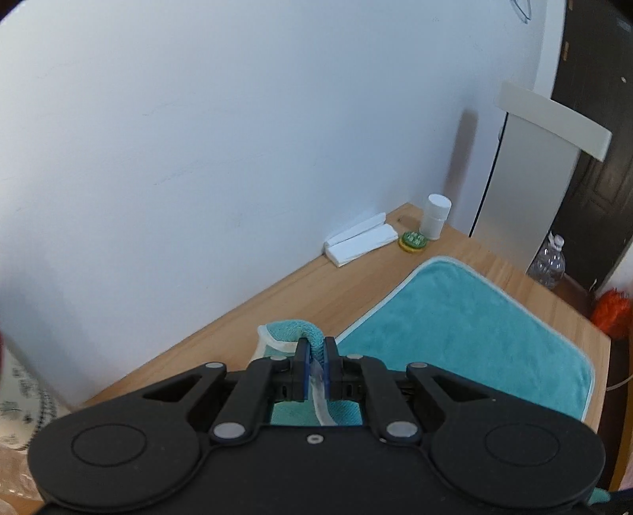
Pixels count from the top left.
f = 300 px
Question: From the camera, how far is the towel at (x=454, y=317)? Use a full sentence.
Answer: The camera is separated from the towel at (x=454, y=317) by 370 mm.

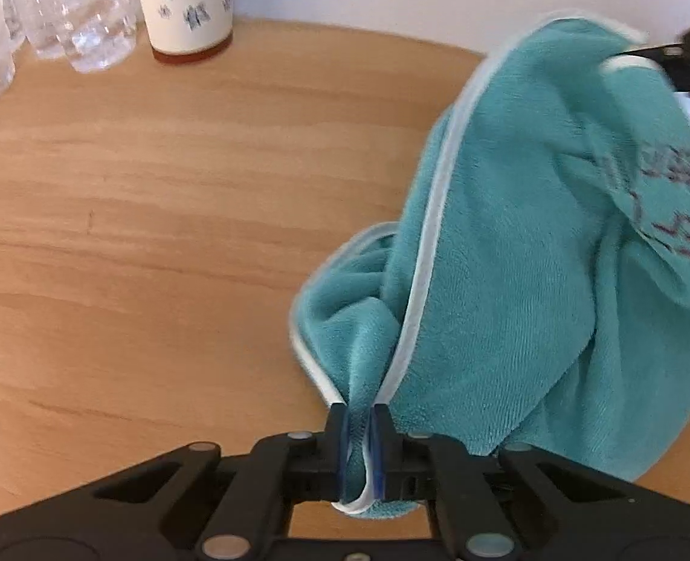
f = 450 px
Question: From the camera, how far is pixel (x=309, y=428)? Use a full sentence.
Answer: The camera is separated from pixel (x=309, y=428) by 205 mm.

